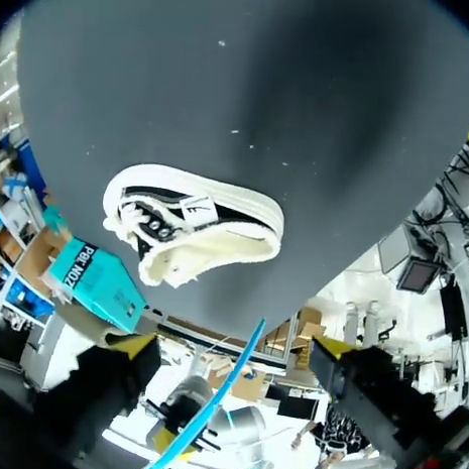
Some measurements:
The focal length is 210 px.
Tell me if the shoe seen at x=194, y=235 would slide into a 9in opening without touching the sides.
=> Yes.
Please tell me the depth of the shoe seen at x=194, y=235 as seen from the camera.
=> Approx. 208mm.
